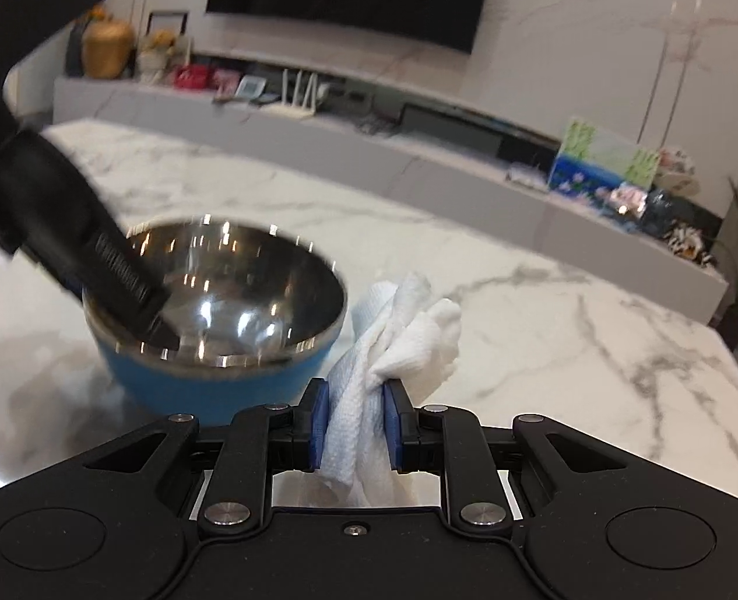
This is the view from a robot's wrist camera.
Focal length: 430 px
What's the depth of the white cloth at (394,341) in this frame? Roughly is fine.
14cm.
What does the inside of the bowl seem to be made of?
Shiny metal, probably stainless steel
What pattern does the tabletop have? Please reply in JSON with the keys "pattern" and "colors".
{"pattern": "marble-like veining", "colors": ["white", "grey"]}
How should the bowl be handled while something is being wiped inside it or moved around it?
Hold it steady by the rim so it doesn't slide or tip on the smooth tabletop.
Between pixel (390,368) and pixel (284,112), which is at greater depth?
Pixel (284,112).
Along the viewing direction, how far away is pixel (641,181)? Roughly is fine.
135cm.
